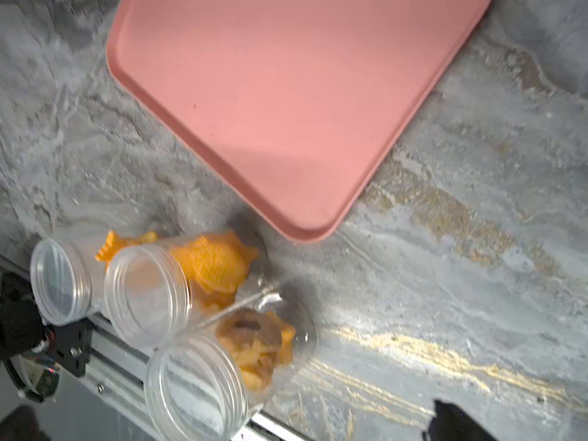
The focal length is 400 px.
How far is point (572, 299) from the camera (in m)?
0.231
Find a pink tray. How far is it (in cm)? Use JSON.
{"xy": [305, 0], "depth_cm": 30.9}
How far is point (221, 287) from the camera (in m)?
0.305
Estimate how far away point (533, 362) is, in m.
0.243
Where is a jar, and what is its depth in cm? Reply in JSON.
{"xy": [215, 372], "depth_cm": 22.8}
